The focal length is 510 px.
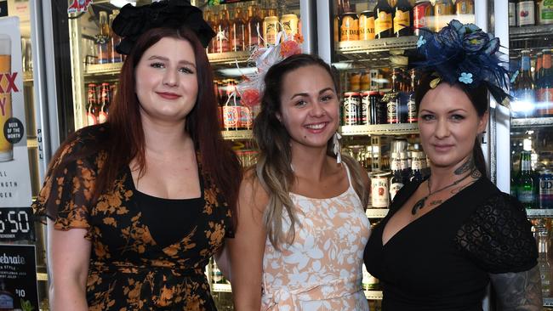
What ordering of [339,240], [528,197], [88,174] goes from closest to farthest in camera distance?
[88,174] < [339,240] < [528,197]

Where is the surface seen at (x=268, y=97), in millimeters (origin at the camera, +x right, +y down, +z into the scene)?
(-32, -230, 2006)

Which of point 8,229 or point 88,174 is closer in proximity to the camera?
point 88,174

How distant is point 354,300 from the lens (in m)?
1.89

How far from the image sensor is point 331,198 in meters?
1.94

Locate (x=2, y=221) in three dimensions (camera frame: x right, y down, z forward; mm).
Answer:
(-1671, 403, 3102)

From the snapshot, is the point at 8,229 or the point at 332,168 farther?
the point at 8,229

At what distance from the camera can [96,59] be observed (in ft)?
10.6

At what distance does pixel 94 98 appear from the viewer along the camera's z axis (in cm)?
322

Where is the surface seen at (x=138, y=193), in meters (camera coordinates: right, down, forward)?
(-0.44, 0.12, 1.60)

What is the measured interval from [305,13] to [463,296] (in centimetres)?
157

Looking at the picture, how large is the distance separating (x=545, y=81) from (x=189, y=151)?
6.62 feet

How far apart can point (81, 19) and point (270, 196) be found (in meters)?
2.01

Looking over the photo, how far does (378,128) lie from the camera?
2.69m

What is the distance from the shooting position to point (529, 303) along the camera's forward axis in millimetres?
1554

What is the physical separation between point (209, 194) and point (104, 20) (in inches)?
80.6

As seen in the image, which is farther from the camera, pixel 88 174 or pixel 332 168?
pixel 332 168

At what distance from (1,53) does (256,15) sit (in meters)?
1.56

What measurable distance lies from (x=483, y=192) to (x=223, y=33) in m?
2.00

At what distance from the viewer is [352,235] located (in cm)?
188

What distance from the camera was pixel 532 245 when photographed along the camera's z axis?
1551mm

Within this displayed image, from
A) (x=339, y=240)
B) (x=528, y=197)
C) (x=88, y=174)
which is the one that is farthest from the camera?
(x=528, y=197)

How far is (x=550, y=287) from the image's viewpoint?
2.70 m
